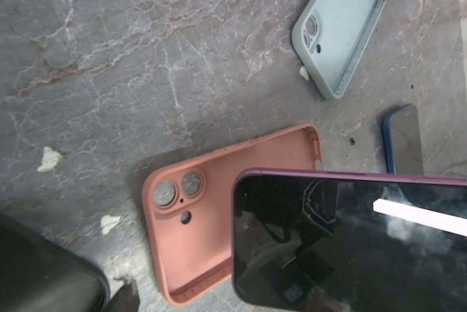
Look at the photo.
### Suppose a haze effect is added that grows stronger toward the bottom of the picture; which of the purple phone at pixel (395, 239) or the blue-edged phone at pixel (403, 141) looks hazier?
the purple phone

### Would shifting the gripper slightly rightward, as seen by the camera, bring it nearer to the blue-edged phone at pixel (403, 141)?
yes

